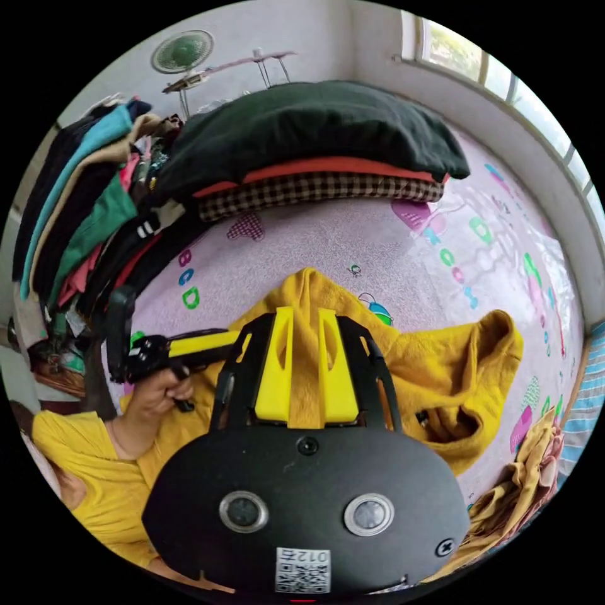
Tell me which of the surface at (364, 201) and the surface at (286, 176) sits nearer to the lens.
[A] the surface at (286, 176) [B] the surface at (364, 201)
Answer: [A] the surface at (286, 176)
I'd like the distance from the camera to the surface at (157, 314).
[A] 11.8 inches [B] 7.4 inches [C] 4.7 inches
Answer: [A] 11.8 inches
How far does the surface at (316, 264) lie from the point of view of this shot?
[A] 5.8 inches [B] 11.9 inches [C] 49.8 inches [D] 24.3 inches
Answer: [B] 11.9 inches
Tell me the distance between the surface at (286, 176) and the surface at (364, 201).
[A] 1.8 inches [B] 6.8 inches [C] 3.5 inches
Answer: [B] 6.8 inches
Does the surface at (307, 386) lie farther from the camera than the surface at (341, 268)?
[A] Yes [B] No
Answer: [B] No
